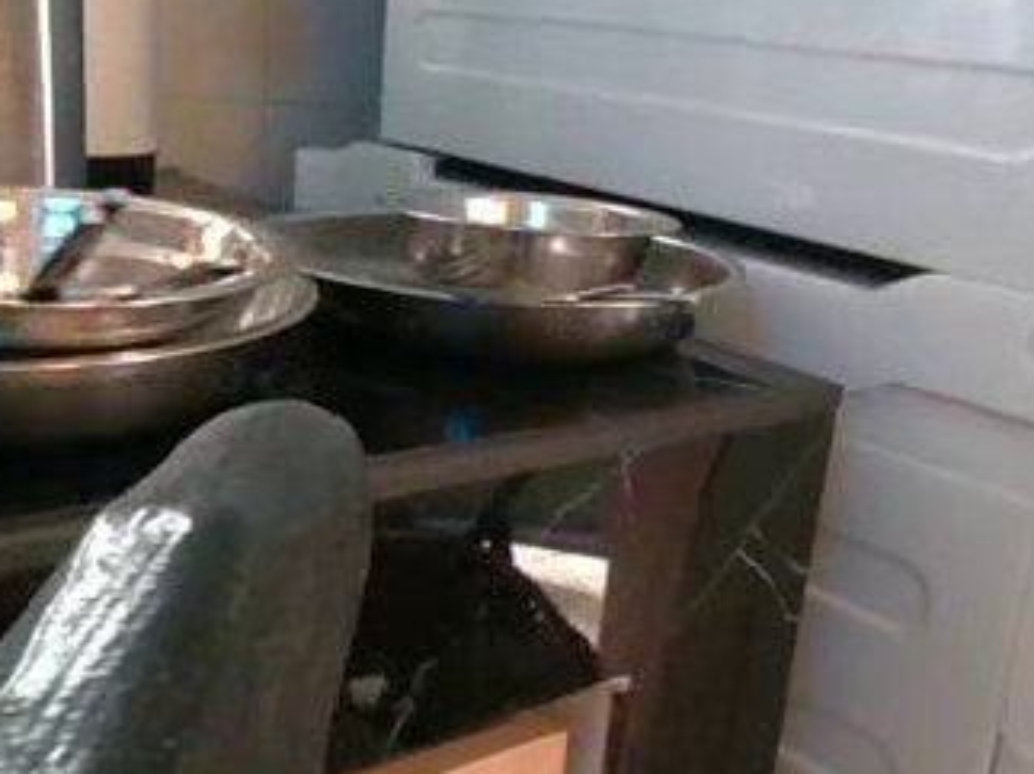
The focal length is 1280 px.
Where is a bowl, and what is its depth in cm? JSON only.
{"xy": [500, 241], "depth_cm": 48.7}
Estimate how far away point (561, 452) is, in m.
0.39
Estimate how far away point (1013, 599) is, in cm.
46.6
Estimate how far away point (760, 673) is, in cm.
48.2
